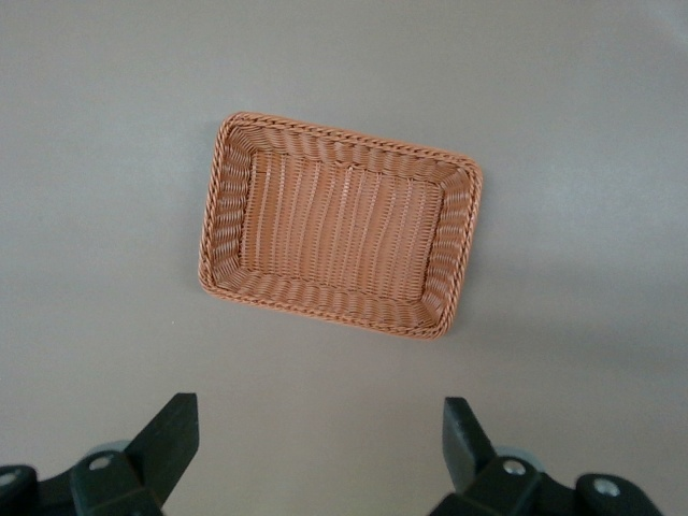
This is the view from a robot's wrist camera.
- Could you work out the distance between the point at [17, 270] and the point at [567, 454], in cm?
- Close to 88.0 centimetres.
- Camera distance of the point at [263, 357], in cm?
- 62.9 centimetres, roughly.
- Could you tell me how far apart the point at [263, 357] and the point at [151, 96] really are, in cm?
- I'd say 41.2 centimetres.
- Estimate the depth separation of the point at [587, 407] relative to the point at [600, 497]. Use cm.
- My estimate is 52.5 centimetres.
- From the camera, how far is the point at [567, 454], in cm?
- Roughly 62.6 centimetres.
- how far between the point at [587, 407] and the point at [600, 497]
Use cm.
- Best guess: 62.8 centimetres.
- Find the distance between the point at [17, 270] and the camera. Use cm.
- Around 62.8 centimetres.
